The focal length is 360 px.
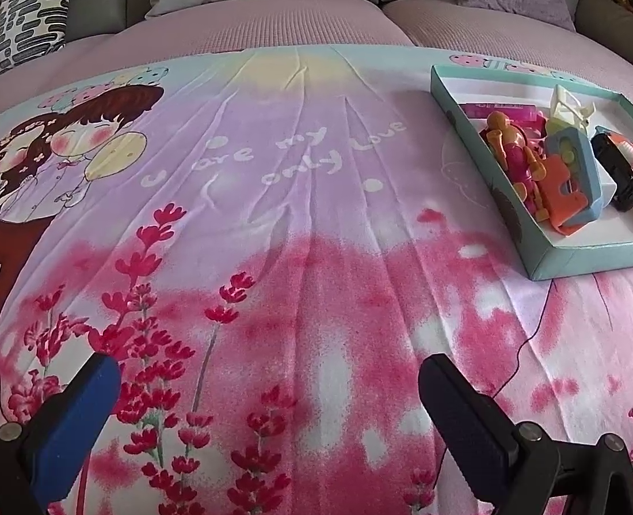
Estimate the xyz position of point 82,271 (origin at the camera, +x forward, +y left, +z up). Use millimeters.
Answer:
(187, 146, -9)

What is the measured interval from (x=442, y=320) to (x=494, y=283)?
1.68 inches

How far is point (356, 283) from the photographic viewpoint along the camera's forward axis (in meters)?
0.18

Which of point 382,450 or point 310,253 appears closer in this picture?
point 382,450

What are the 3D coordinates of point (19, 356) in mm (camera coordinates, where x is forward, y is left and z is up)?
(146, 170, -60)

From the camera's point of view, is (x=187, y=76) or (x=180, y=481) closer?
(x=180, y=481)

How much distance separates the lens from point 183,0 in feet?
2.23

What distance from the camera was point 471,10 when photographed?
62.8 cm

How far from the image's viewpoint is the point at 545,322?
0.16 metres

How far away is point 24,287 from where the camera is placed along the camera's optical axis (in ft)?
0.58

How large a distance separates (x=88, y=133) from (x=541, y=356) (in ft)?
1.39

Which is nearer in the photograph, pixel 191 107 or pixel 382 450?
pixel 382 450

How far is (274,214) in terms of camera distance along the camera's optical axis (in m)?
0.22

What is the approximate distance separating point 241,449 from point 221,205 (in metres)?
0.15

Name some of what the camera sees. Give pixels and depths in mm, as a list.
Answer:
- printed blanket [269, 181]: 238 mm

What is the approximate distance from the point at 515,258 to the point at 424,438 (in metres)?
0.12

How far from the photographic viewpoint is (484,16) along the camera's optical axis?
58.5 centimetres

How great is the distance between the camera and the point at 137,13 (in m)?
0.82
